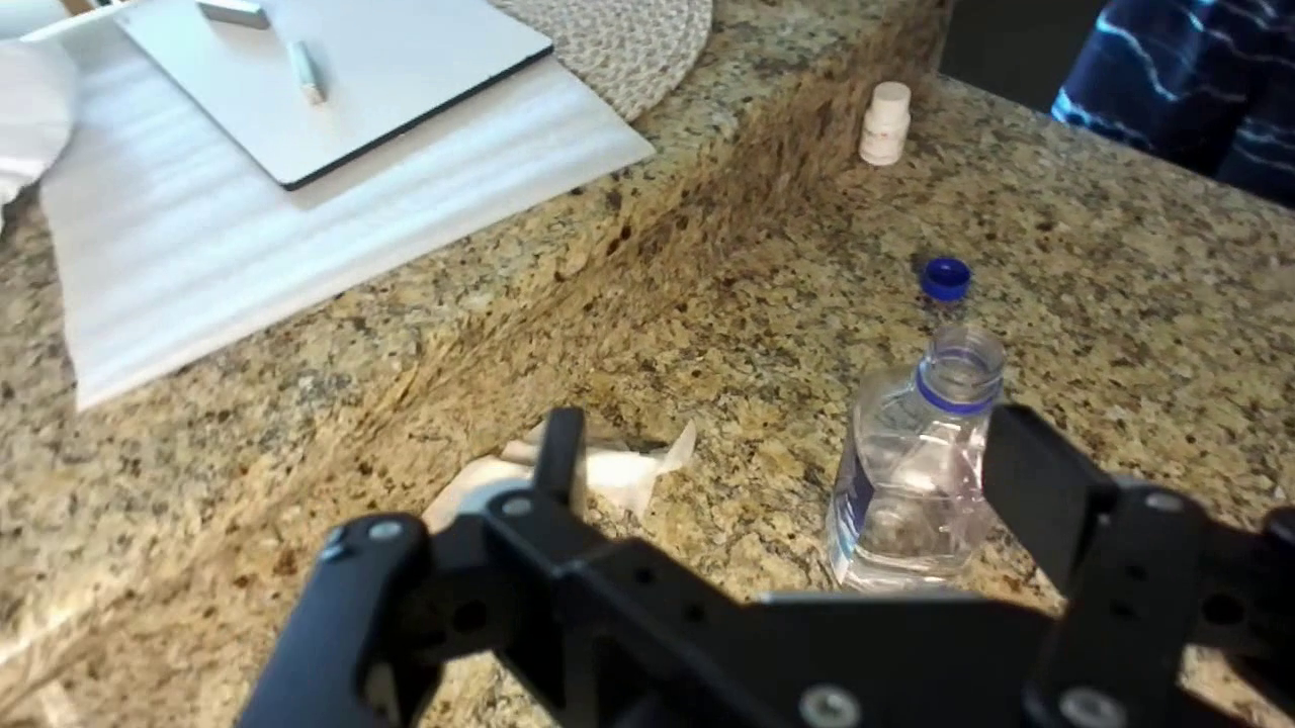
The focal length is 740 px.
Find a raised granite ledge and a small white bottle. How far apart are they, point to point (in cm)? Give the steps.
Raised granite ledge: at (506, 263), depth ≈ 39.3 cm
Small white bottle: at (885, 126), depth ≈ 56.8 cm
Gap in the image plane ≈ 28.6 cm
Depth gap = 56.8 - 39.3 = 17.5 cm
Straight-line distance = √(gap in the image plane² + depth gap²) = √(28.6² + 17.5²) = 33.5 cm
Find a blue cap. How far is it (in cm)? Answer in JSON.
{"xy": [947, 280], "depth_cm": 50.9}
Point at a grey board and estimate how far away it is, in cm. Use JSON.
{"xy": [375, 71], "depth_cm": 48.8}
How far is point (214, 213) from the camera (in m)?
0.42
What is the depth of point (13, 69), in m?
0.46
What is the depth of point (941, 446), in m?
0.29
